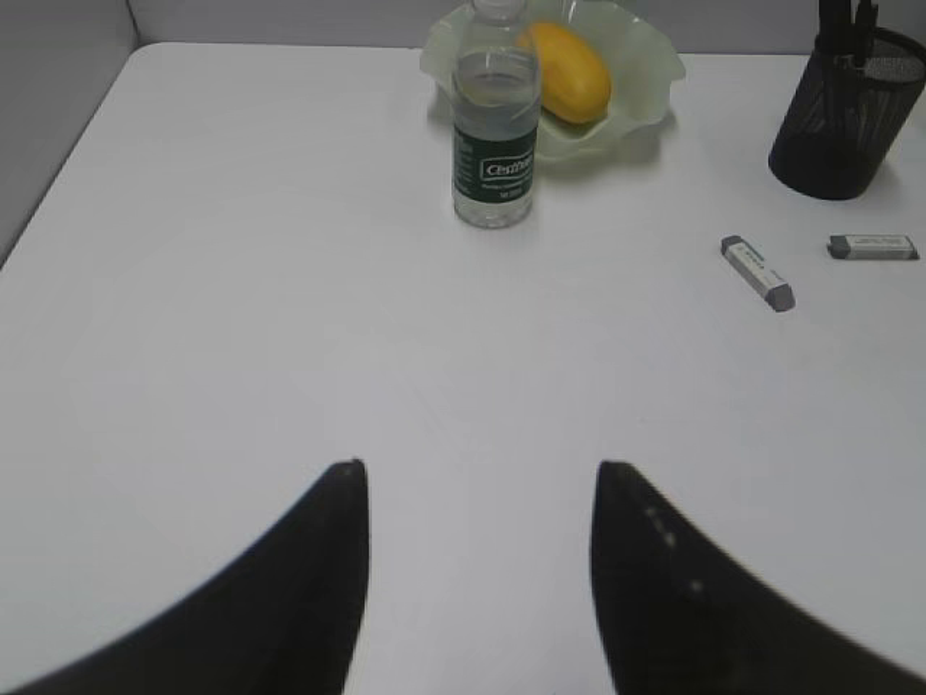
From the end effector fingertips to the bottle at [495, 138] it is 15 inches.
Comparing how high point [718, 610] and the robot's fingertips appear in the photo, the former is lower.
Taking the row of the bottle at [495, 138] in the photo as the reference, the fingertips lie below it.
